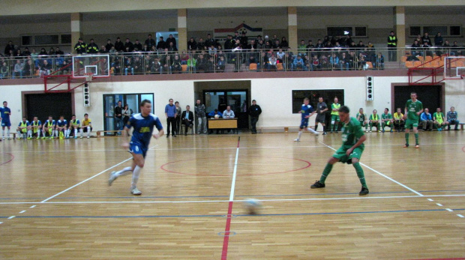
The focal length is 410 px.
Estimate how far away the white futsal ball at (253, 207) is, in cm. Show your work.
Endpoints: (243, 205), (261, 205)
True span ~ 26.1 cm
Span in pixels = 261 - 243 = 18 px
Distance from the camera = focal length * true span / span in pixels = 410 * 26.1 / 18 = 594.5 cm
